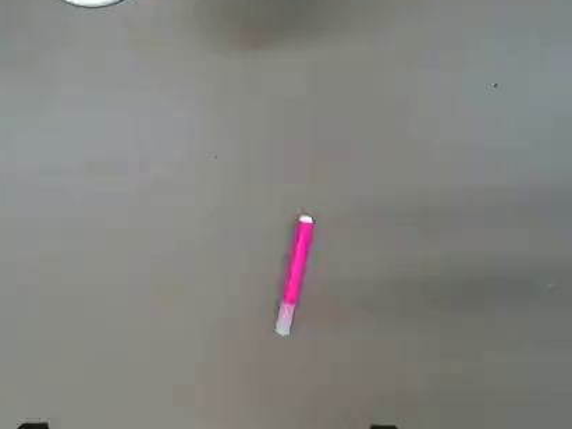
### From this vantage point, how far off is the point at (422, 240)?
595mm

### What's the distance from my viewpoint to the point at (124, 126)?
574mm

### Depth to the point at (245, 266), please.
590mm

